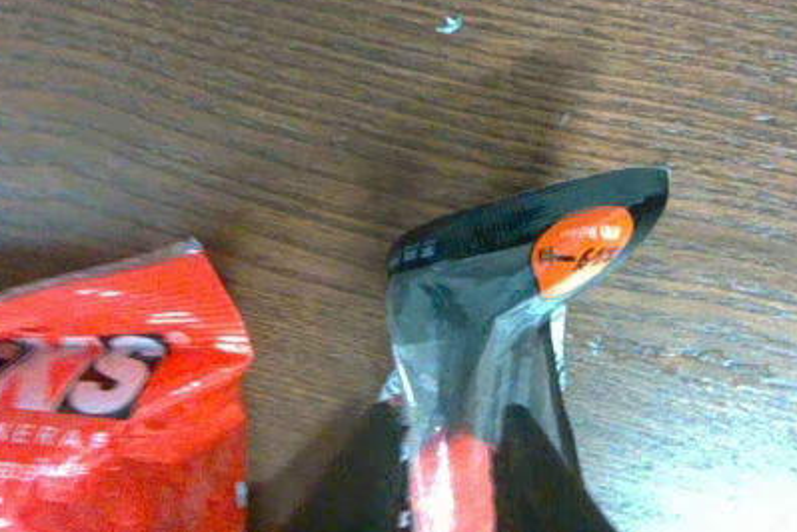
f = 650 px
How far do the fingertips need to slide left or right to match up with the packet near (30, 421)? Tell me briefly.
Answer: Something like 0.076 meters left.
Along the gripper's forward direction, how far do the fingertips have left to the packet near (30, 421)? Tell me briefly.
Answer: 0.018 meters from the fingertips.
